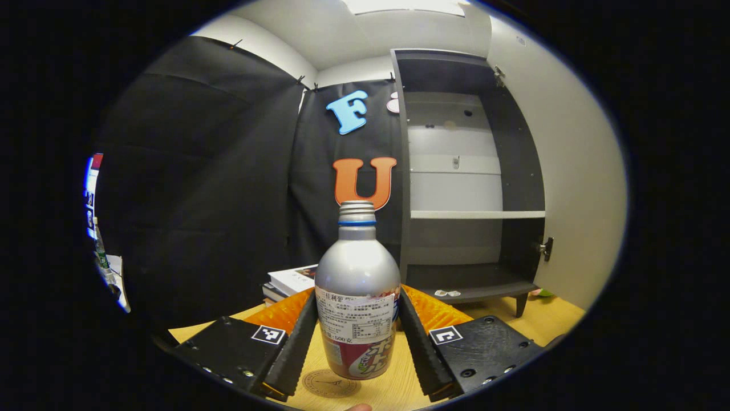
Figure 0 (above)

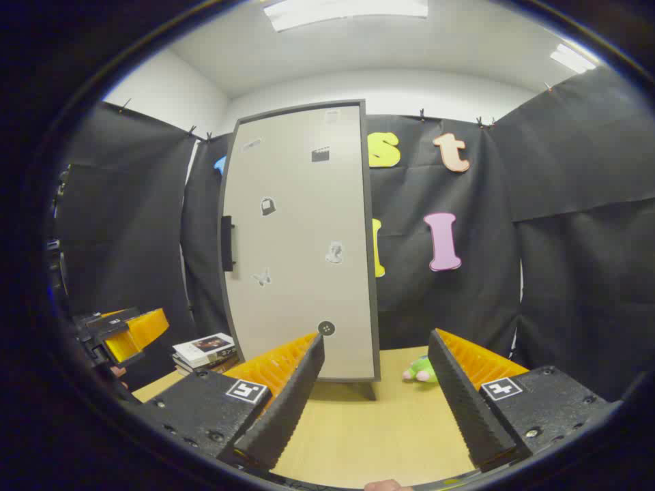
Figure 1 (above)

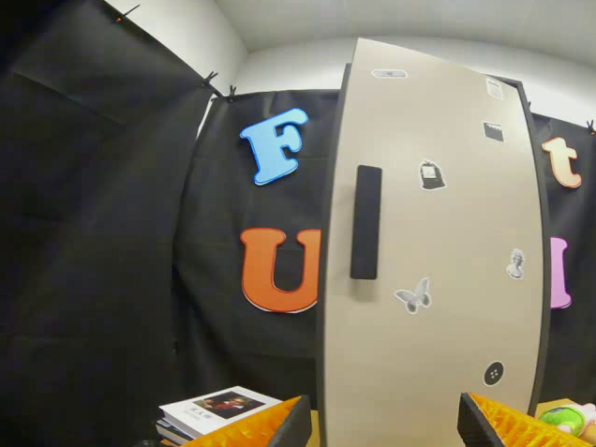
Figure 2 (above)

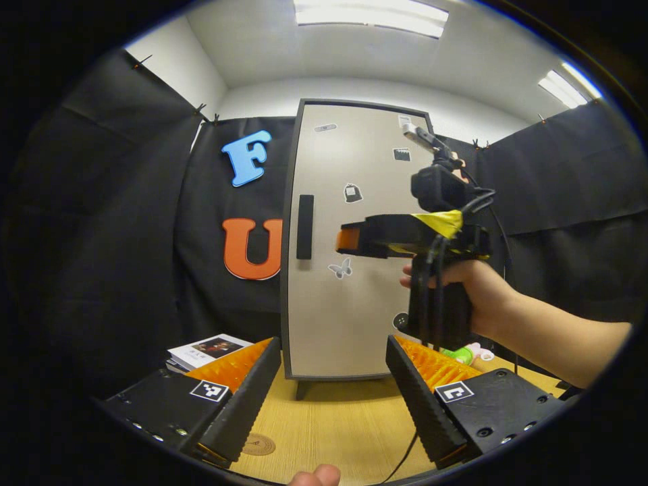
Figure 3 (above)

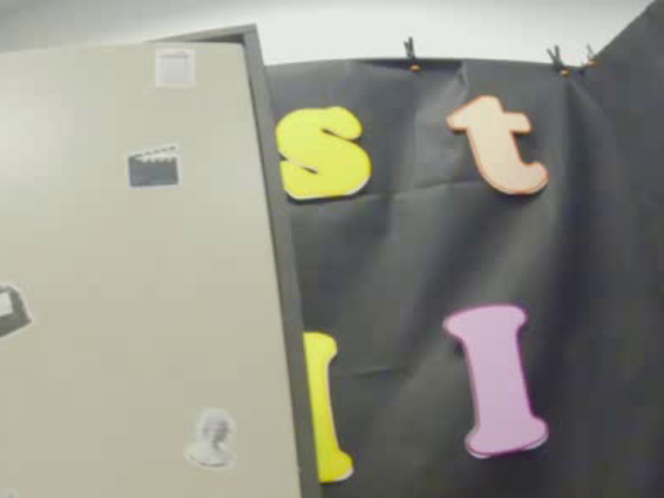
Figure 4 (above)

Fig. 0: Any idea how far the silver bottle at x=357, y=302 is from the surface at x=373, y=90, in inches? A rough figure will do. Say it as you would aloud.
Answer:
forty-seven inches
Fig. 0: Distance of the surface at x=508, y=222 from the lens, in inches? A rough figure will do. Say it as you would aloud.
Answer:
seventeen inches
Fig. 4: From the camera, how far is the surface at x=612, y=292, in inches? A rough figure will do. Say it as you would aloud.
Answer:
thirty-four inches
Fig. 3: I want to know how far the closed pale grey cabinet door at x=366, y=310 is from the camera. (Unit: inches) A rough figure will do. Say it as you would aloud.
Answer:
seventeen inches
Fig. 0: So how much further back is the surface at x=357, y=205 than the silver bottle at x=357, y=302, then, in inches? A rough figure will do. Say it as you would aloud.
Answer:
one inch
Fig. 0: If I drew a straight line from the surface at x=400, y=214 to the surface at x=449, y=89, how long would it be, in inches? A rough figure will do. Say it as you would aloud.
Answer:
twenty-six inches
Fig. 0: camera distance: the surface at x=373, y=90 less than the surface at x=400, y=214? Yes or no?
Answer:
no
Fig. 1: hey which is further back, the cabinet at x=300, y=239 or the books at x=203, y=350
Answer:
the books
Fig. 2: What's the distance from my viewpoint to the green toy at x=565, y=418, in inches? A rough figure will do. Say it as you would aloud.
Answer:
eleven inches
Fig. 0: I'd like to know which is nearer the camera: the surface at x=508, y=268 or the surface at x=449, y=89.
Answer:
the surface at x=508, y=268
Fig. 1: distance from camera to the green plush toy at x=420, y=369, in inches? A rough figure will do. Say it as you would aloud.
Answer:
twenty-five inches
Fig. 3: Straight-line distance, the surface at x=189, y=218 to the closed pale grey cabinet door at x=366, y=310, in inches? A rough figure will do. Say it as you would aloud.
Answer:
thirty-three inches
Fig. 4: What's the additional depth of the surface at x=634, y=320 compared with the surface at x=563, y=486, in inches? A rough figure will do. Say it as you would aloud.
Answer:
five inches
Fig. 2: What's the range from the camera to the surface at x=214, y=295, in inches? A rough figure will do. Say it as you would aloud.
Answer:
thirty-five inches
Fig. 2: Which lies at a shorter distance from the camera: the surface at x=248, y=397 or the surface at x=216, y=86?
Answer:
the surface at x=248, y=397
